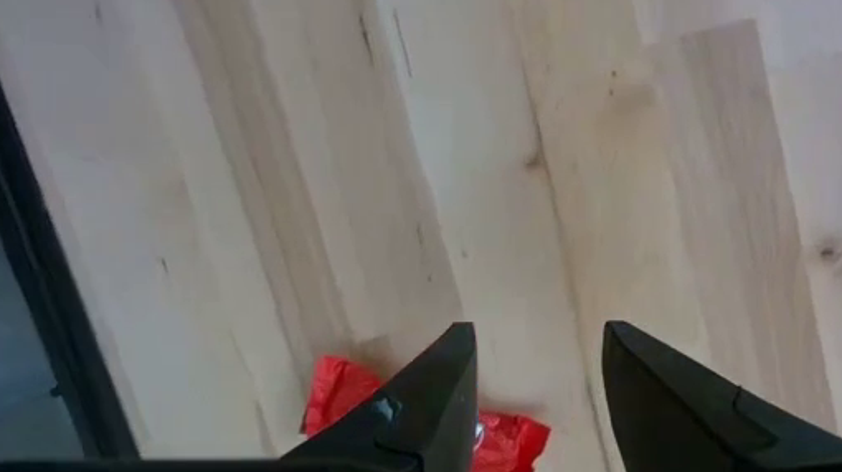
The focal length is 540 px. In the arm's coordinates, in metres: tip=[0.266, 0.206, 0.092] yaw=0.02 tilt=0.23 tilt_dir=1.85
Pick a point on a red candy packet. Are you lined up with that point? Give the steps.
Red candy packet: at (510, 434)
Spot straight below the gripper: (547, 272)
Gap right in the image ≈ -0.012 m
Gap up in the image ≈ -0.059 m
Image right, in the arm's axes = (cos(yaw), sin(yaw)) = (cos(0.02), sin(0.02)) = (1.000, 0.020)
Image up, in the arm's axes = (-sin(yaw), cos(yaw)) = (-0.020, 1.000)
Move = gap right * image right + gap up * image up = -0.012 * (1.000, 0.020) + (-0.059) * (-0.020, 1.000) = (-0.011, -0.059) m
New position = tip + move = (0.266, 0.206) + (-0.011, -0.059) = (0.255, 0.147) m
Length of the move = sqrt((-0.011)^2 + (-0.059)^2) = 0.060 m
Lined up (within 0.02 m)? 0.060 >= 0.02, so no
